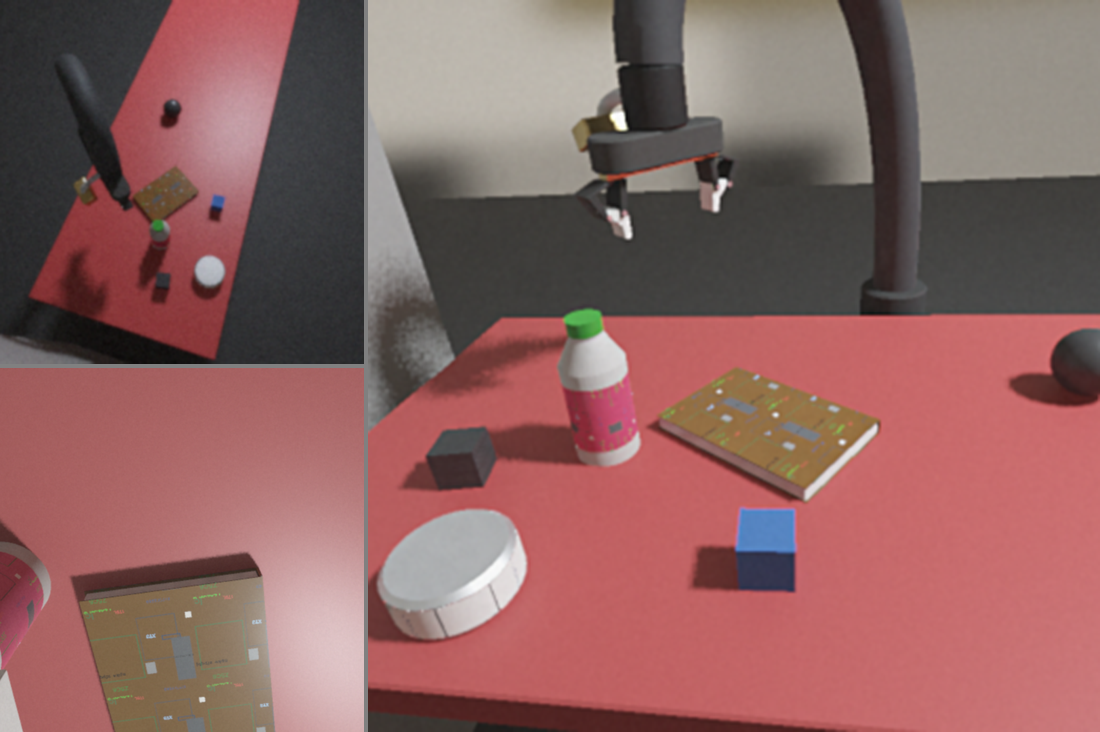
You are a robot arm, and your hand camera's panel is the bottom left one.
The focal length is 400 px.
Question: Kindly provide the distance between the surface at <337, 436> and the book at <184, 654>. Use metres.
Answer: 0.172 m or so.

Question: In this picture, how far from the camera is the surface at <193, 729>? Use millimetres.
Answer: Depth: 298 mm.

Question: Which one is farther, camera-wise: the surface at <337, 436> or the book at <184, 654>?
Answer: The book at <184, 654> is deeper.

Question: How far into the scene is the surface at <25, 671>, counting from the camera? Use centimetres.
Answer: It's roughly 29.6 cm from the lens.

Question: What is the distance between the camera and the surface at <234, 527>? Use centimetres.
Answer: 25.5 cm, roughly.

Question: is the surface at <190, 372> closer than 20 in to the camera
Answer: Yes

